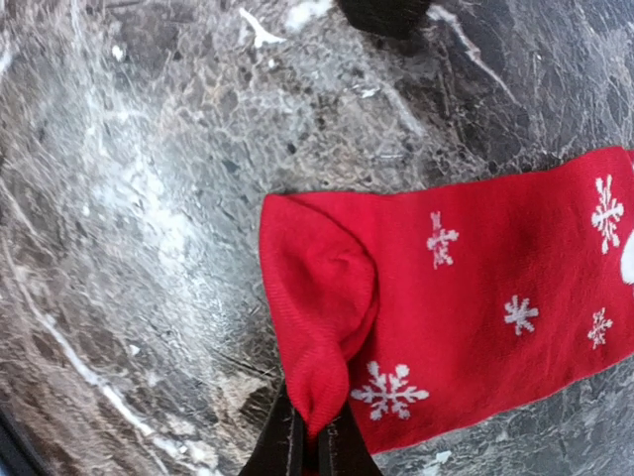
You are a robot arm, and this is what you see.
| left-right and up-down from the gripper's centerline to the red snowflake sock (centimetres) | right 3.5, up 3.4 |
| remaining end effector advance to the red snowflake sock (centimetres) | 0.7 |
